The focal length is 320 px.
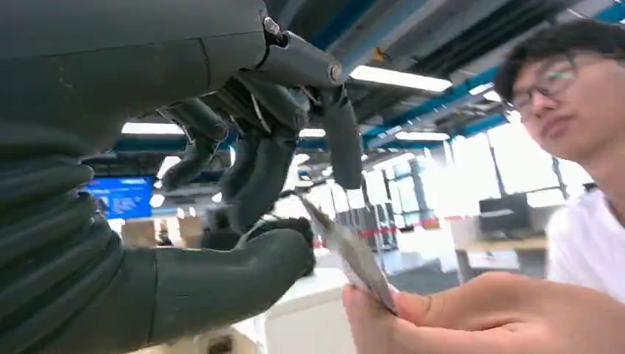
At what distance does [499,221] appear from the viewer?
233.8 centimetres

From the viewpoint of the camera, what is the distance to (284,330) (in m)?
0.405

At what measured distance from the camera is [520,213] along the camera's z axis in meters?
2.221

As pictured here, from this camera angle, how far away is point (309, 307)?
42.5 cm
